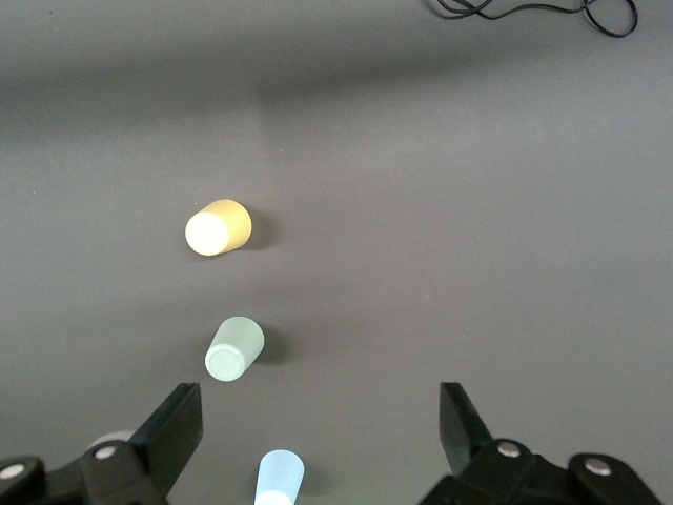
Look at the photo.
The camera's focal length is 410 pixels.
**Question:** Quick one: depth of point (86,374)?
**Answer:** Around 65.7 centimeters.

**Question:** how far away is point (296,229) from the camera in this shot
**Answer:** Around 60.4 centimeters.

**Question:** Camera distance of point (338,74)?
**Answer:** Around 55.8 centimeters.

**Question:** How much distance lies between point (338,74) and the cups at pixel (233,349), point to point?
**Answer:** Around 40.2 centimeters.

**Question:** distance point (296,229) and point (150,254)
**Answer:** Around 22.5 centimeters.

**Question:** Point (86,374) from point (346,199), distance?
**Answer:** Around 50.8 centimeters.

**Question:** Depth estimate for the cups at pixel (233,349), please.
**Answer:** Around 55.0 centimeters.

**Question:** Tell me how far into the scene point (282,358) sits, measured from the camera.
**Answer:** Around 64.8 centimeters.

